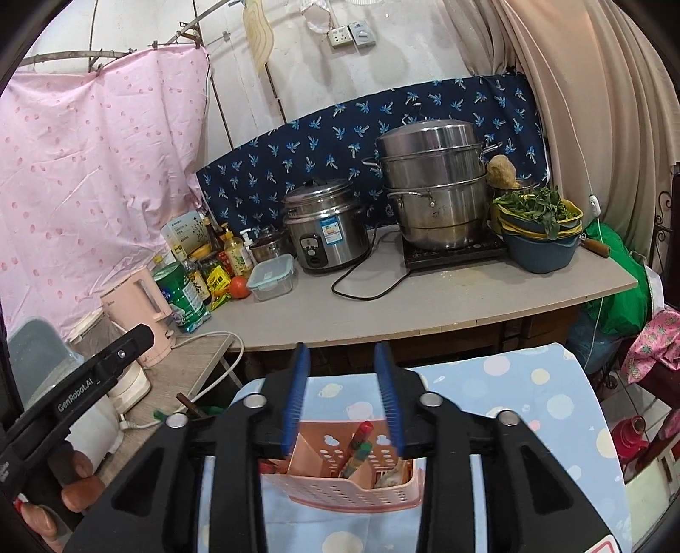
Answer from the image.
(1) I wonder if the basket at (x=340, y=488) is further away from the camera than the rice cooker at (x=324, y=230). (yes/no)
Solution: no
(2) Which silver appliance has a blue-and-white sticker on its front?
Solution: A rice cooker
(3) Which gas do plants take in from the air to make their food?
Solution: Plants take in carbon dioxide to make their food.
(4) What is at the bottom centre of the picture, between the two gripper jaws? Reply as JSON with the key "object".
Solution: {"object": "pink plastic basket"}
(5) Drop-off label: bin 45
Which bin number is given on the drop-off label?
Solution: The drop-off label gives bin 45.
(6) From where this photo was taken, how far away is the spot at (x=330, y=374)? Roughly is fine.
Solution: 77 centimetres
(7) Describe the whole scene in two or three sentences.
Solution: This is a home kitchen area with a grey counter holding cooking pots, bottles and a container of leafy greens. In front is a table with a light blue spotted cloth and a pink basket, with black gripper arms reaching in from the bottom. A pink curtain hangs on the left and a beige one on the right.
